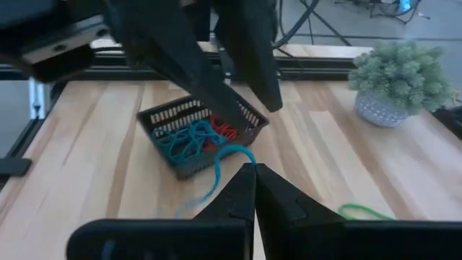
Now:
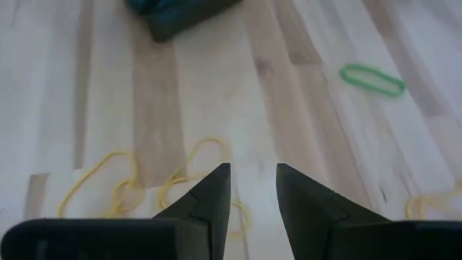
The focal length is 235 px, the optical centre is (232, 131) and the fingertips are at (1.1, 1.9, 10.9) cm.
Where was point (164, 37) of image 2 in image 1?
[186, 176]
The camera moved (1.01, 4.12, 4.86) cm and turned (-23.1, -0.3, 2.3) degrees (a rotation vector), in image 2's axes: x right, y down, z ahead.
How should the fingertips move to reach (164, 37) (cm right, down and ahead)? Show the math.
Same point in image 1: (186, 176)
Lens distortion: small
With the camera's turn undone = (186, 176) rotated by (23.1, 0.3, -2.3) degrees = (187, 82)
Shift in y = 82 - 37 = 45 px
Pixels from centre = 82 - 131 = -49 px
Depth = (focal length · move down - pixels from centre · move ahead) / shift = (235 · 4.12 - (-49) · 4.86) / 45 = (968.2 - (-238.14)) / 45 = 1206.34 / 45 = 26.8 cm
Right of the camera ≈ -7.9 cm
Down from the camera ≈ -10.9 cm
Offset = (right, down, depth) - fingertips = (-7.9, -10.9, 26.8) - (1.1, 1.9, 10.9) = (-9.0, -12.8, 15.9) cm
Between the fingers? no
